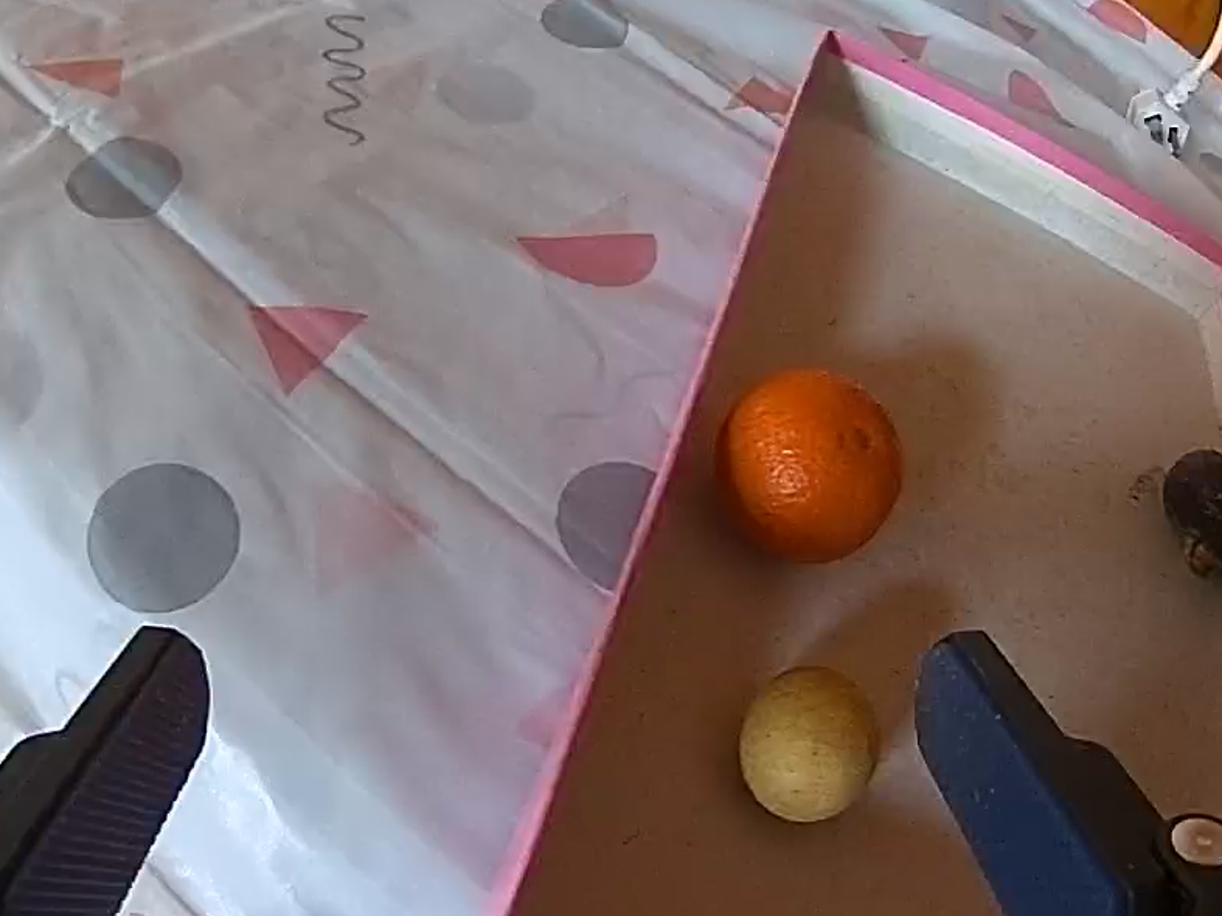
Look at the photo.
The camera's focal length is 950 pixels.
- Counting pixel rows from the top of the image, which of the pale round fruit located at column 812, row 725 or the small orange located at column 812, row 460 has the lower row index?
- the small orange
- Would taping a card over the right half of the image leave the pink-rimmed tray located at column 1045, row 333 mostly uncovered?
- no
